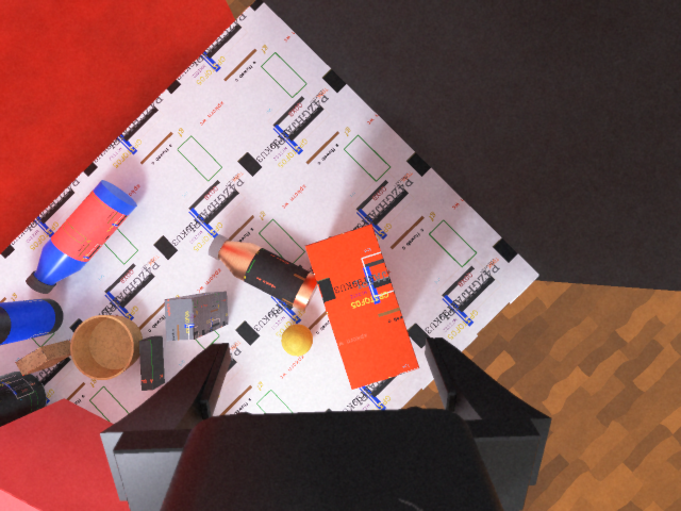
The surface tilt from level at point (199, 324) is 90°.
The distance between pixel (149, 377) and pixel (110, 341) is 3.3 inches.
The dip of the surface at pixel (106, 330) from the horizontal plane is 0°.
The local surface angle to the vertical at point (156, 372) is 1°.
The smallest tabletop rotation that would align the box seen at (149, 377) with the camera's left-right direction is 86°.
